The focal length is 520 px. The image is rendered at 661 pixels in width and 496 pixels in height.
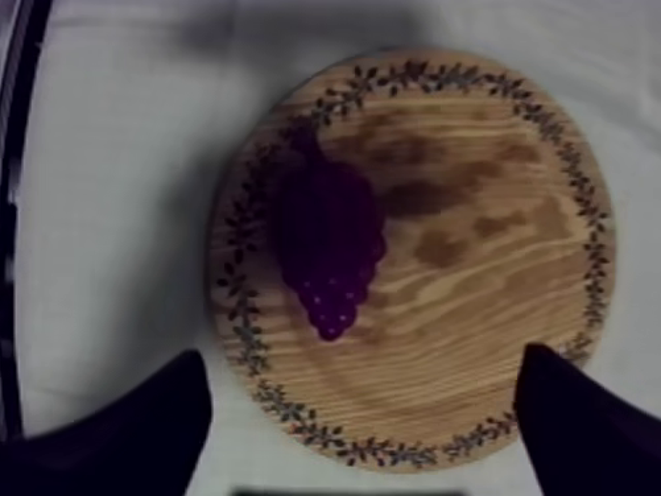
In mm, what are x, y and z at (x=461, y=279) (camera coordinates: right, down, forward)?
(90, 22, 348)

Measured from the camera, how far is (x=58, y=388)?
0.31 m

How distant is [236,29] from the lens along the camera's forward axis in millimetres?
304

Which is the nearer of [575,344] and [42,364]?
[42,364]

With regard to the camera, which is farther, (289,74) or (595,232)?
(595,232)

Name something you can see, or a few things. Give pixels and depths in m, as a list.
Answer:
- grapes (325, 251): 0.288 m
- board (494, 277): 0.352 m

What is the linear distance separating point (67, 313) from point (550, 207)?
34.7cm

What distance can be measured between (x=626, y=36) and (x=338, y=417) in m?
0.38

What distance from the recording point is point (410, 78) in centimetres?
32.1

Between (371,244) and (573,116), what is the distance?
19.4cm

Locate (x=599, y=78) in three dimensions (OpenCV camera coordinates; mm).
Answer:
(208, -135, 346)

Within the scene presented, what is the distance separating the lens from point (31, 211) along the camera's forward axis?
0.30m

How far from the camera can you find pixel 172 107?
0.30 m

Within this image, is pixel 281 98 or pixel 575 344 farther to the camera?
pixel 575 344

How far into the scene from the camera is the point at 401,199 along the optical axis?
33.6 cm

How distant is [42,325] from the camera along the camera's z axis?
30.7 cm

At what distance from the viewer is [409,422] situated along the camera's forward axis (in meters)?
0.35

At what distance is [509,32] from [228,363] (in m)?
0.30
